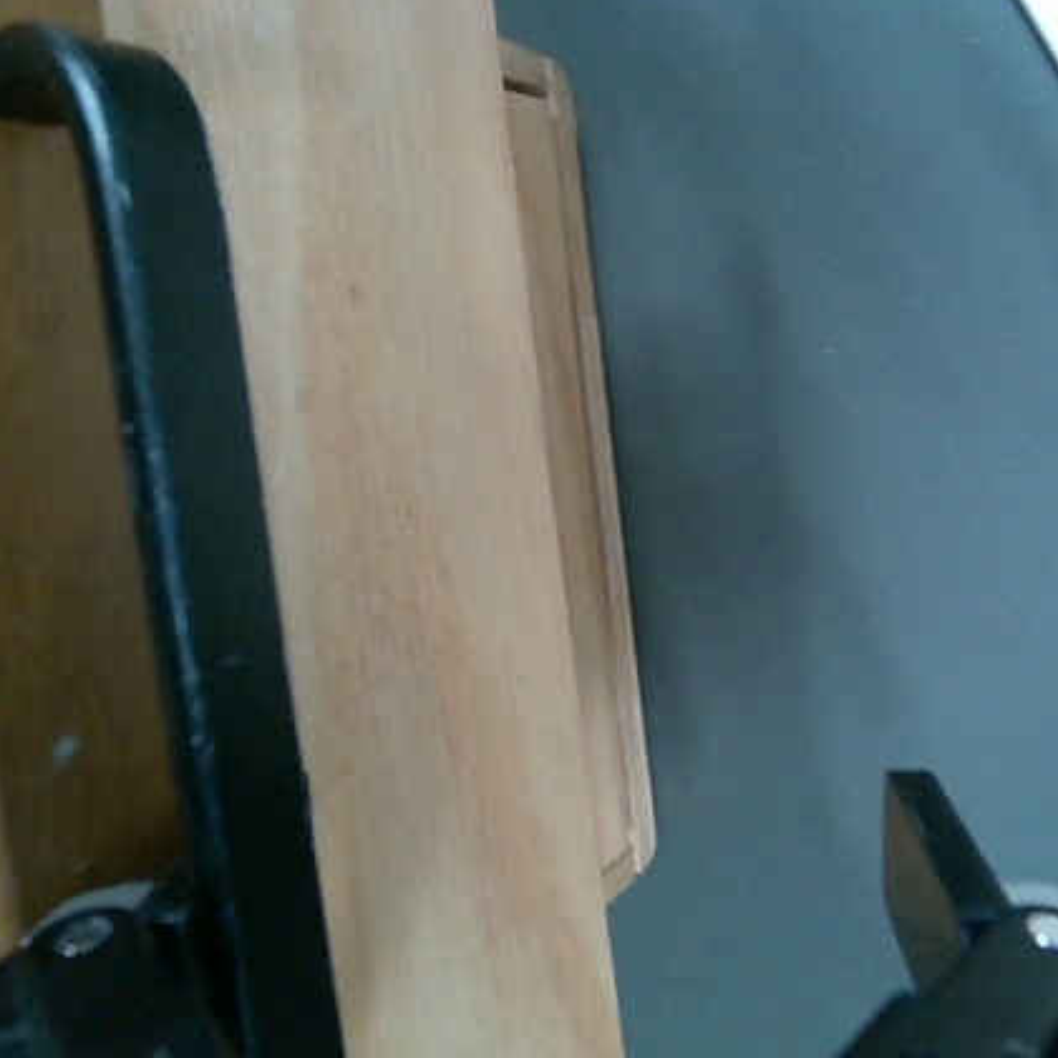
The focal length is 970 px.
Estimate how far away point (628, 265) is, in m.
0.40
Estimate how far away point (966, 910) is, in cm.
10.4
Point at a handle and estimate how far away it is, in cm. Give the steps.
Pixel: (124, 107)
Edge pixels: (49, 26), (332, 977)
Span in the image = sqrt((332 - 49)^2 + (977 - 26)^2) = 992 px
Physical span: about 11.3 cm
Depth = focal length * physical span / span in the image = 970 * 11.3 / 992 = 11.0 cm
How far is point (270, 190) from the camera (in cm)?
15.7
